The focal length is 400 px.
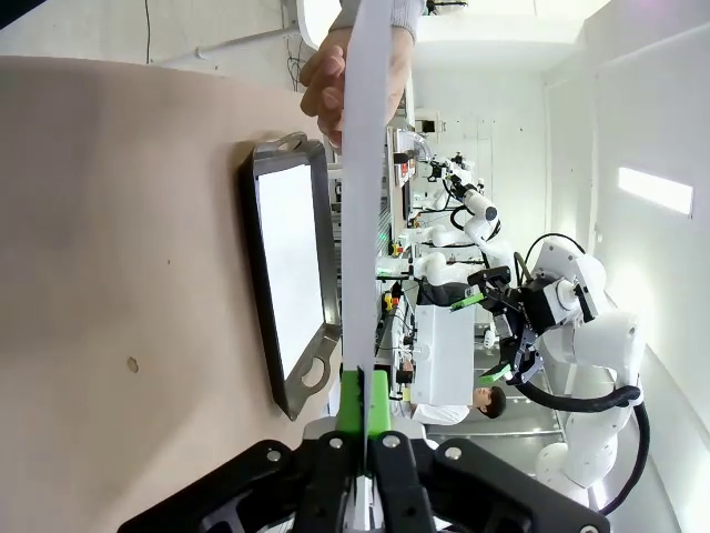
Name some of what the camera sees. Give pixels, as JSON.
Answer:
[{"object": "sheet", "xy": [363, 189]}]

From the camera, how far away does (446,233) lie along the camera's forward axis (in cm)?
279.0

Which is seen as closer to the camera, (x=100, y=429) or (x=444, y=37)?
(x=100, y=429)

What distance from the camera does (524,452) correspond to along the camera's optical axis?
366.4cm

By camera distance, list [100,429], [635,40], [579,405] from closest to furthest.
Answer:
1. [100,429]
2. [579,405]
3. [635,40]

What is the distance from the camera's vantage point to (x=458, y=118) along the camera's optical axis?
14.929ft

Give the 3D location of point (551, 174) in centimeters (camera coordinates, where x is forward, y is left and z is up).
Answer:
(460.1, -253.6, 122.1)

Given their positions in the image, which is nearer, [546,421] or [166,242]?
[166,242]

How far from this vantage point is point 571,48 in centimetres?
324.6

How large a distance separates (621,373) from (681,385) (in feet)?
7.011

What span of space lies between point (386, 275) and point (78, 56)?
179.0cm

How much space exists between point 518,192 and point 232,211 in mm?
4929

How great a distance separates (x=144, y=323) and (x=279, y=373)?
0.809 feet

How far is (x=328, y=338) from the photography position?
0.764 meters

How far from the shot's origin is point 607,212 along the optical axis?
3142mm

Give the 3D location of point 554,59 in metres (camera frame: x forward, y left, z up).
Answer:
(3.651, -2.240, 2.352)

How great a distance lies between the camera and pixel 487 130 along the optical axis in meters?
4.555

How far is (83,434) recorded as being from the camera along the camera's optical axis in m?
0.226
